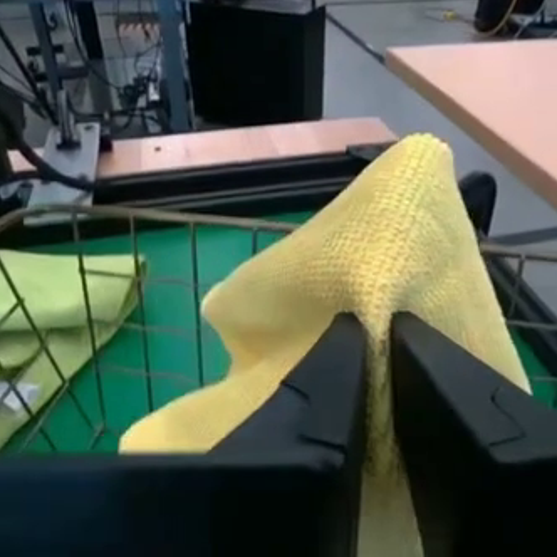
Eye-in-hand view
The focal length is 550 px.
Operator: how far from the towel at pixel (380, 257) are the gripper tips right now
(Unit: centimetres)
Robot: Approximately 1.9 centimetres
